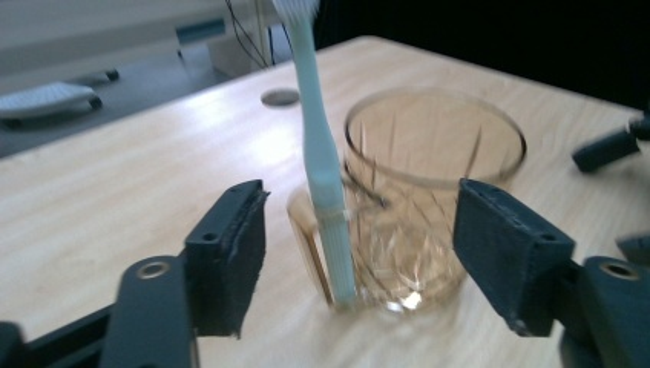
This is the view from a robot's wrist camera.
**Estimate the distance between the camera and the toothbrush @ (322, 164). Report lengths in inches. Format: JSON**
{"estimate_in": 4.5}

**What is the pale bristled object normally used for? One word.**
Brushing

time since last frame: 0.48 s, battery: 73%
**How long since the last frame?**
0.48 s

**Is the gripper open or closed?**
Open, with its jaws apart

**camera to the spot at pixel (132, 114) distance pls
Report lengths in inches. Format: JSON**
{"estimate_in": 62.9}

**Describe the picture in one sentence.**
A pale green toothbrush stands upright by a clear amber-tinted cup on a light wooden table, with dark gripper jaws on either side.

